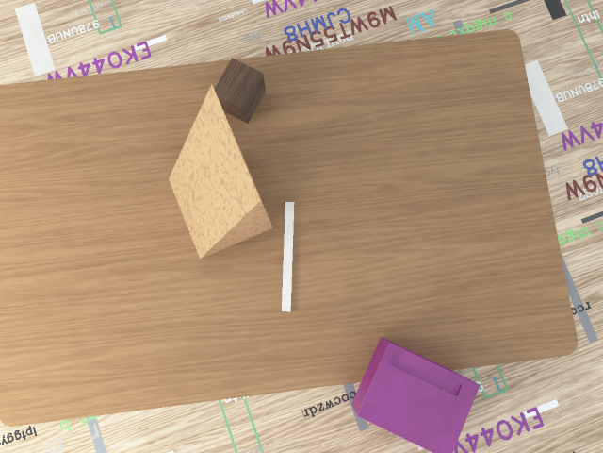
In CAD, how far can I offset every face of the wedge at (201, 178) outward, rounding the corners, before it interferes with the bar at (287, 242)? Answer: 1.3cm
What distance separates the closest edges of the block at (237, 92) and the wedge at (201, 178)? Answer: 3.3cm
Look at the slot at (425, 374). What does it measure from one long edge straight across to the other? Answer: 1.3cm
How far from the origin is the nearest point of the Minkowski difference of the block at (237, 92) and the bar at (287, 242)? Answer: 10.6cm
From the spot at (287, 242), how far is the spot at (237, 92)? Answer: 17.6cm
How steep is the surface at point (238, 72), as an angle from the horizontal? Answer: 0°
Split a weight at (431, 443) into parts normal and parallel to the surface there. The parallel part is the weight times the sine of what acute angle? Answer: 0°
